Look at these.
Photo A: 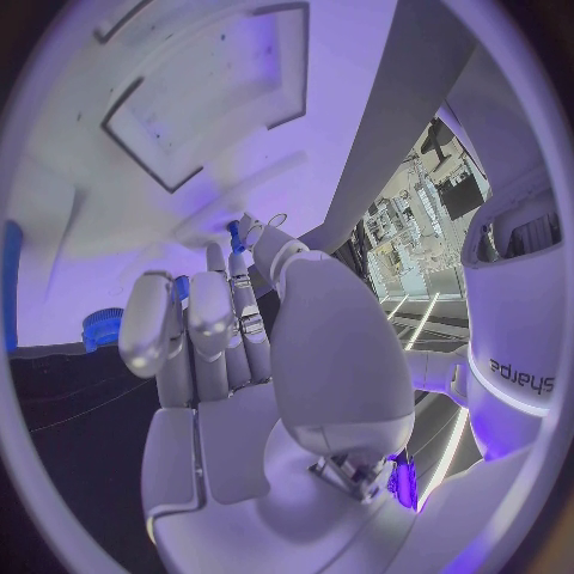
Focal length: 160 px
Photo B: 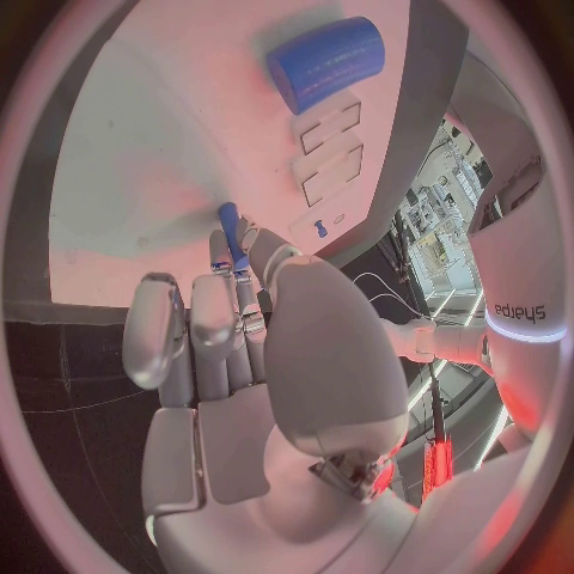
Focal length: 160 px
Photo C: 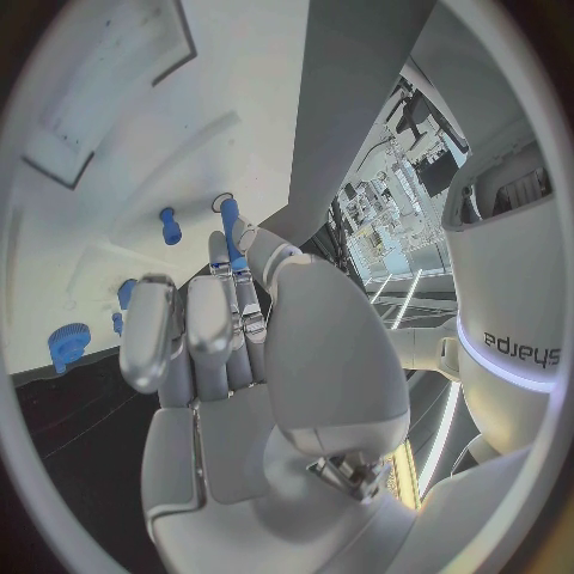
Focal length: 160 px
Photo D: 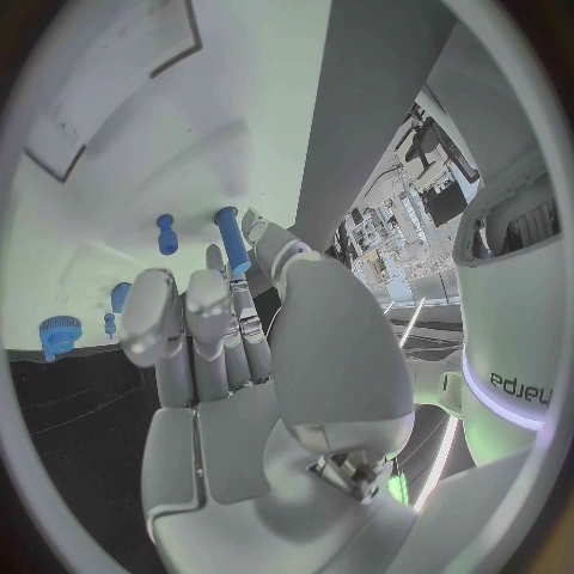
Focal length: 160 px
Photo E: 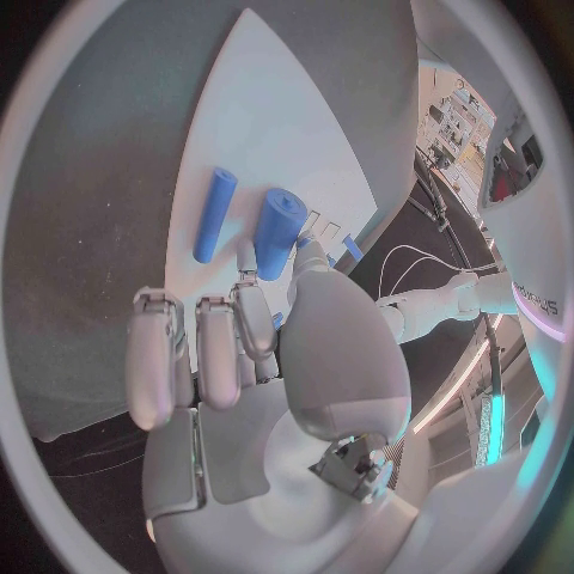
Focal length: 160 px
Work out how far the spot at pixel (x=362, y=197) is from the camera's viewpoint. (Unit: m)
0.238 meters
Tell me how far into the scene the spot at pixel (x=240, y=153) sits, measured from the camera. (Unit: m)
0.082 meters
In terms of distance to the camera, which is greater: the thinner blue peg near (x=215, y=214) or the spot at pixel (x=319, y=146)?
The spot at pixel (x=319, y=146)
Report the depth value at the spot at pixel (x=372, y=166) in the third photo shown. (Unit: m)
1.954 meters
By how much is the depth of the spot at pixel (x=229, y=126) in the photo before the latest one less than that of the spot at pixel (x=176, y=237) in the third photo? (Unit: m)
0.027 meters
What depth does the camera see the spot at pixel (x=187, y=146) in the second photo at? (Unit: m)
0.079 meters
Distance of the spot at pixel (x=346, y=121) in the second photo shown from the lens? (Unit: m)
0.099 meters
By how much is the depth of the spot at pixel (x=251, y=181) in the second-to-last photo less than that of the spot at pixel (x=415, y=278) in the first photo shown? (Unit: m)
2.710 meters
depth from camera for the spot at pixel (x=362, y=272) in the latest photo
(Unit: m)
0.771 meters
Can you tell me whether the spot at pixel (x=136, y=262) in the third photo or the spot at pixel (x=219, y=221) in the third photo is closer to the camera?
The spot at pixel (x=136, y=262) in the third photo
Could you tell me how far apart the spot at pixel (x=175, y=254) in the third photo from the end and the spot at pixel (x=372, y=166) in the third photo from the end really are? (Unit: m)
2.731 meters
